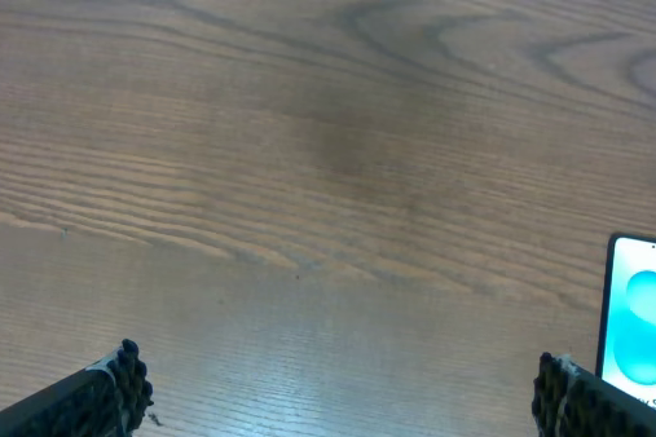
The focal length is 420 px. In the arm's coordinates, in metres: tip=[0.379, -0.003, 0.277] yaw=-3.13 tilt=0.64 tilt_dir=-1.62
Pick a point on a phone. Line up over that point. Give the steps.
Phone: pixel (646, 301)
Spot straight below the gripper: (327, 327)
Gap right in the image: about 0.288 m
Gap up in the image: about 0.025 m
Image right, in the arm's axes = (cos(yaw), sin(yaw)) = (cos(-3.13), sin(-3.13)) = (-1.000, -0.012)
Image up, in the arm's axes = (-sin(yaw), cos(yaw)) = (0.012, -1.000)
Move = gap right * image right + gap up * image up = 0.288 * (-1.000, -0.012) + 0.025 * (0.012, -1.000) = (-0.288, -0.028) m
New position = tip + move = (0.379, -0.003) + (-0.288, -0.028) = (0.091, -0.031) m
Length of the move = sqrt((-0.288)^2 + (-0.028)^2) = 0.289 m
Lined up before the move (within 0.02 m)? 0.289 >= 0.02, so no
